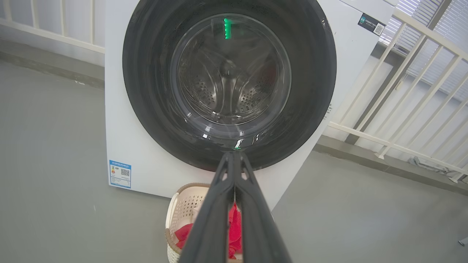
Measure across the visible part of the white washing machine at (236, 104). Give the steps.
Physical span ≈ 63.2 cm
Opposite edges: (105, 104), (339, 104)
Apparent span = 339 − 105 = 234 px
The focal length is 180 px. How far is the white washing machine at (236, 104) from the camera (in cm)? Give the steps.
Depth = focal length × physical span / apparent span = 180 × 63.2 / 234 = 48.6 cm
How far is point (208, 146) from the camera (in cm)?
50.9
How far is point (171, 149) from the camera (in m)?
0.497
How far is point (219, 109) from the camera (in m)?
0.520
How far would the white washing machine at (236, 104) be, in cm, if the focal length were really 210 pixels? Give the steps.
Depth = focal length × physical span / apparent span = 210 × 63.2 / 234 = 56.7 cm
